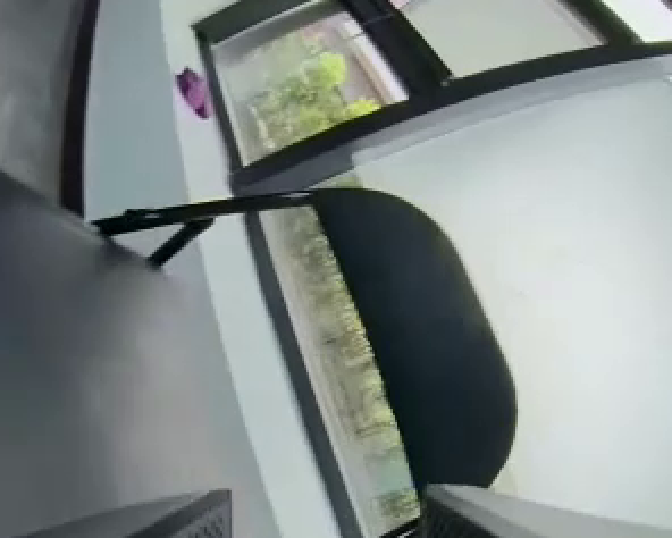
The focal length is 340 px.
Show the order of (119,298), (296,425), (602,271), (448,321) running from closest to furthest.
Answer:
(119,298)
(448,321)
(296,425)
(602,271)

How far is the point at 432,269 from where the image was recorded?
453 mm

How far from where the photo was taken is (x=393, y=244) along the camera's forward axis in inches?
17.92

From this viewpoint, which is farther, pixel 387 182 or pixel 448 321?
pixel 387 182

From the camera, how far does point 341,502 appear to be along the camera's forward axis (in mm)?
662

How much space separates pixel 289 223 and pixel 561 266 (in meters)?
0.770

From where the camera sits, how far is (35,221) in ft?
0.768

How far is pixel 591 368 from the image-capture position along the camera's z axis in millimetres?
725

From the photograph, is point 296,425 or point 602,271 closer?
point 296,425

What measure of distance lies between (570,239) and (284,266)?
79.2 cm

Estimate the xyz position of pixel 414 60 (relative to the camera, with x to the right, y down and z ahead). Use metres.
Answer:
(0.247, -0.663, 1.015)

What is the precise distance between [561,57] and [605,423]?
41.26 inches

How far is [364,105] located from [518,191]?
60.6 centimetres

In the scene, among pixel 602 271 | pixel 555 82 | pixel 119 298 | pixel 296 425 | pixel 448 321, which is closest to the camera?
pixel 119 298

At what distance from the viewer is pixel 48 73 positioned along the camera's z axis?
84.7 centimetres

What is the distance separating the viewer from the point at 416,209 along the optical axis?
484mm

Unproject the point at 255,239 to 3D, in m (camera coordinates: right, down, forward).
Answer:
(-0.220, -0.084, 0.928)

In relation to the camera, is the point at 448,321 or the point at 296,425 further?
the point at 296,425

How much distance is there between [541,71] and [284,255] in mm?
938

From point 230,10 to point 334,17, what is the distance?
0.442 m

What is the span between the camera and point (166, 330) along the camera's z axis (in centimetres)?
37.2

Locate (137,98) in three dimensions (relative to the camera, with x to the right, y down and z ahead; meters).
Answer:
(-0.507, -0.461, 0.790)

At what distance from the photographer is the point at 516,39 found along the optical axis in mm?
1128
